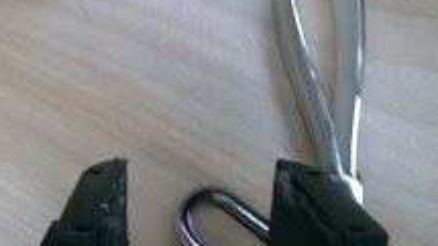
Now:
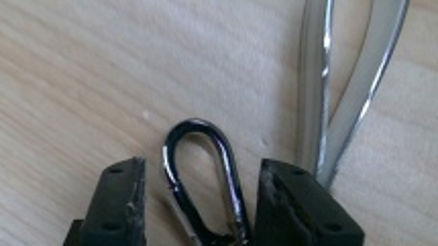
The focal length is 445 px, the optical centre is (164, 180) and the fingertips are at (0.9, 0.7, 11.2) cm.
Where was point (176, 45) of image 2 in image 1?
[198, 70]
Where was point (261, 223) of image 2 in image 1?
[278, 224]
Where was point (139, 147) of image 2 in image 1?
[171, 162]
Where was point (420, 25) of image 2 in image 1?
[420, 31]
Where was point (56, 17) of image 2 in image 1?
[92, 56]
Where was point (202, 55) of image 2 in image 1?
[221, 77]
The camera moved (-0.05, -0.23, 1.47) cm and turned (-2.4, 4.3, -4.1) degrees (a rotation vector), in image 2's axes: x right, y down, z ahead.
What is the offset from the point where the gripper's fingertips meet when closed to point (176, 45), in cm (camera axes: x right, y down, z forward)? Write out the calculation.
Match in image 1: (198, 70)
Lens distortion: small
With the camera's turn undone = (198, 70) rotated by (2.4, -4.3, 4.1) degrees = (173, 52)
Shift in y = 52 - 45 = 7 px, too small to triangulate
Depth by eye ≈ 12.0 cm
Right of the camera = (x - centre x) × depth / focal length = (176 - 164) × 12.0 / 445 = 0.3 cm
Down from the camera = (y - centre y) × depth / focal length = (45 - 180) × 12.0 / 445 = -3.6 cm
Offset = (right, down, depth) - fingertips = (0.3, -3.6, 12.0) - (0.9, 0.7, 11.2) = (-0.6, -4.3, 0.8) cm
Between the fingers? no
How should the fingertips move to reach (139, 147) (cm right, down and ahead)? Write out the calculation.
Match in image 1: (171, 162)
Lens distortion: small
With the camera's turn undone = (171, 162) rotated by (2.4, -4.3, 4.1) degrees = (140, 143)
Shift in y = 143 - 147 = -4 px, too small to triangulate
Depth by eye ≈ 11.9 cm
Right of the camera = (x - centre x) × depth / focal length = (139 - 164) × 11.9 / 445 = -0.7 cm
Down from the camera = (y - centre y) × depth / focal length = (147 - 180) × 11.9 / 445 = -0.9 cm
Offset = (right, down, depth) - fingertips = (-0.7, -0.9, 11.9) - (0.9, 0.7, 11.2) = (-1.6, -1.6, 0.7) cm
Between the fingers? maybe
